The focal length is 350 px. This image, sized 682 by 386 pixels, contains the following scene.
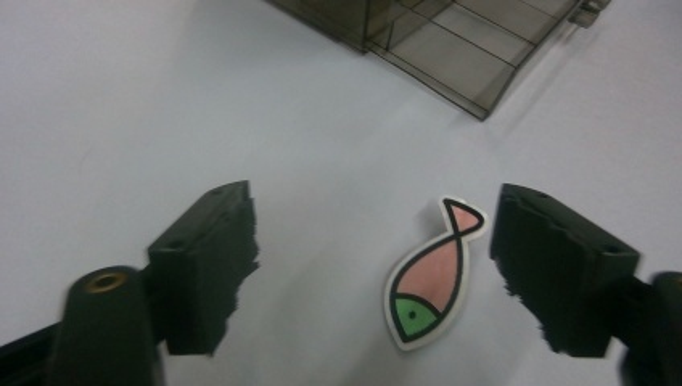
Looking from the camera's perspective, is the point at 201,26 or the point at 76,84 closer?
the point at 76,84

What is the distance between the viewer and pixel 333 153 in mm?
155

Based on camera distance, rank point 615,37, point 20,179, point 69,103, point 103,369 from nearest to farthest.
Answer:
point 103,369 → point 20,179 → point 69,103 → point 615,37

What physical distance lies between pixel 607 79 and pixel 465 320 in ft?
0.557

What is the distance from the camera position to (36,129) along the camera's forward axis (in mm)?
153

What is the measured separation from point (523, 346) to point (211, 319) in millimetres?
102

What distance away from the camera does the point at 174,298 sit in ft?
0.216

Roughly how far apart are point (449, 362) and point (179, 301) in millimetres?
87

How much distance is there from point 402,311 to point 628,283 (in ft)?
0.216

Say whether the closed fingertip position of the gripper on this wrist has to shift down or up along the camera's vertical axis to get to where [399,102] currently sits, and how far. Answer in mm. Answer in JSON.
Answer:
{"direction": "up", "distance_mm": 53}

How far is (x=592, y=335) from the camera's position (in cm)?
6.7

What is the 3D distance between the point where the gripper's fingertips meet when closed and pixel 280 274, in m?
0.039

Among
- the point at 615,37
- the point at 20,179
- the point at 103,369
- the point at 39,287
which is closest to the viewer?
the point at 103,369

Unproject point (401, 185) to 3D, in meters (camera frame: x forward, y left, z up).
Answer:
(0.148, -0.025, 0.003)

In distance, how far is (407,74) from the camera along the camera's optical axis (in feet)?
0.613

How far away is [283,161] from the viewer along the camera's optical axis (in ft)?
0.496

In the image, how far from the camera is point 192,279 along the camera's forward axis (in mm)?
65

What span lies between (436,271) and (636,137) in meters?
0.137

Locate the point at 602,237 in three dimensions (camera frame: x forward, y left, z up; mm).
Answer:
(67, -51, -8)

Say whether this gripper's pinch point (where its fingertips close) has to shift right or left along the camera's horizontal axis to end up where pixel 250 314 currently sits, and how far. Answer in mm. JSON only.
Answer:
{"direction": "left", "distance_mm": 40}

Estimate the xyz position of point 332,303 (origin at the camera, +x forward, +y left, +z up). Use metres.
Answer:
(0.120, 0.003, -0.038)

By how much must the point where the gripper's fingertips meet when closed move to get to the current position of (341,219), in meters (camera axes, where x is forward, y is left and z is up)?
(0.024, 0.009, -0.003)

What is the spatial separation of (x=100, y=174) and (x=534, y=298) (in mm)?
159

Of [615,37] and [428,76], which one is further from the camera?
[615,37]

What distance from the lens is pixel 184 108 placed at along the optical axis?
0.165 m

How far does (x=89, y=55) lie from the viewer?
180 millimetres

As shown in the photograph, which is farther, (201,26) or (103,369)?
(201,26)
